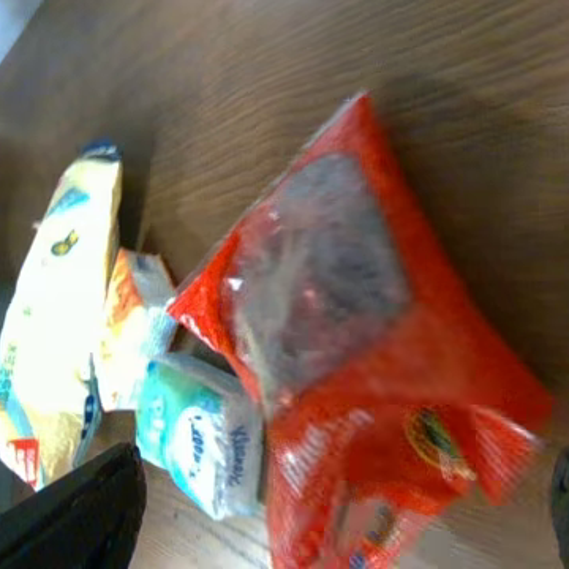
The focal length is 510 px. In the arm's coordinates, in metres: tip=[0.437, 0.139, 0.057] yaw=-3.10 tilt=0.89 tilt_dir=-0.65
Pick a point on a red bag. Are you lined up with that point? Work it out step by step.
Red bag: pixel (400, 395)
Spot straight below the gripper: (451, 440)
Gap right in the image ≈ -0.003 m
Gap up in the image ≈ 0.011 m
Image right, in the arm's axes = (cos(yaw), sin(yaw)) = (cos(-3.10), sin(-3.10)) = (-0.999, -0.042)
Image up, in the arm's axes = (-sin(yaw), cos(yaw)) = (0.042, -0.999)
Move = gap right × image right + gap up × image up = -0.003 × (-0.999, -0.042) + 0.011 × (0.042, -0.999) = (0.003, -0.011) m
Goal = tip + move = (0.437, 0.139) + (0.003, -0.011) = (0.440, 0.128) m
Length of the move = √(0.003² + (-0.011)²) = 0.011 m
Lined up (within 0.02 m)? 0.011 < 0.02, so yes
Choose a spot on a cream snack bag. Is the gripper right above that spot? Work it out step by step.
Cream snack bag: pixel (136, 334)
Spot straight below the gripper: (451, 440)
Gap right in the image ≈ -0.181 m
Gap up in the image ≈ 0.023 m
Image right, in the arm's axes = (cos(yaw), sin(yaw)) = (cos(-3.10), sin(-3.10)) = (-0.999, -0.042)
Image up, in the arm's axes = (-sin(yaw), cos(yaw)) = (0.042, -0.999)
Move = gap right × image right + gap up × image up = -0.181 × (-0.999, -0.042) + 0.023 × (0.042, -0.999) = (0.182, -0.015) m
Goal = tip + move = (0.437, 0.139) + (0.182, -0.015) = (0.619, 0.124) m
Length of the move = √(0.182² + (-0.015)²) = 0.183 m
Lined up (within 0.02 m)? 0.183 ≥ 0.02, so no
